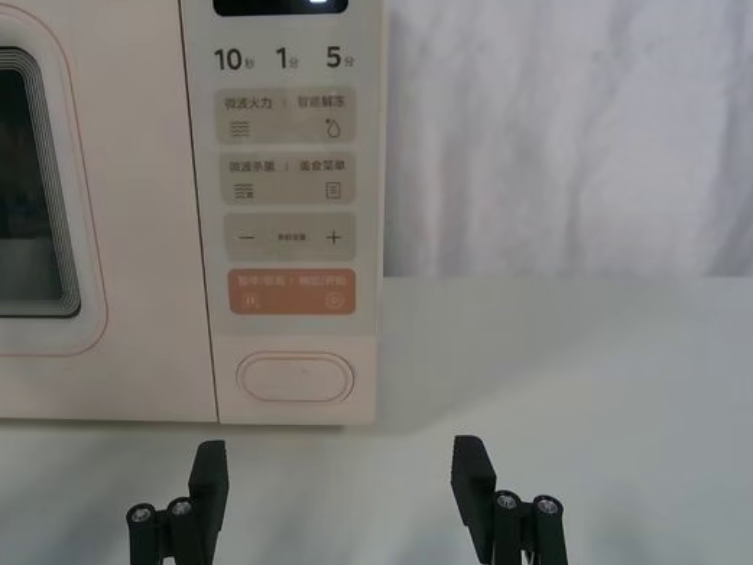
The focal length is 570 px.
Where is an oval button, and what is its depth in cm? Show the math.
Location: (294, 376)
Endpoints: (237, 377), (353, 377)
Size in pixels = 353 - 237 = 116 px
Physical size ≈ 5.7 cm
Depth = focal length · physical size / size in pixels = 570 · 5.7 / 116 = 28.0 cm
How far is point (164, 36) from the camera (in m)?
0.23
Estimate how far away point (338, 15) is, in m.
0.22
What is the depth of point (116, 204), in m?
0.26
